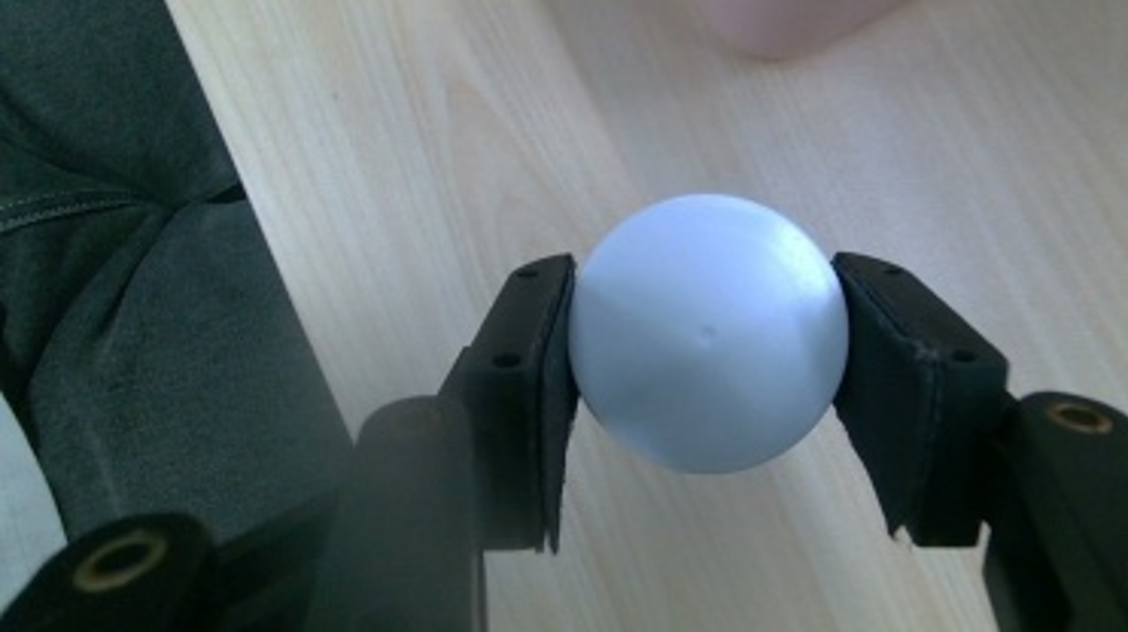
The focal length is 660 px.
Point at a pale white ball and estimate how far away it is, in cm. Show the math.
Location: (709, 305)
Endpoints: (708, 195), (708, 472)
Size in the image = 472 - 195 = 277 px
Real size ~ 3.8 cm
Distance = focal length * real size / size in the image = 660 * 3.8 / 277 = 9.1 cm
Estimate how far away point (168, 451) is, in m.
0.27
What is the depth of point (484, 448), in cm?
7.4
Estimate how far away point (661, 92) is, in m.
0.19
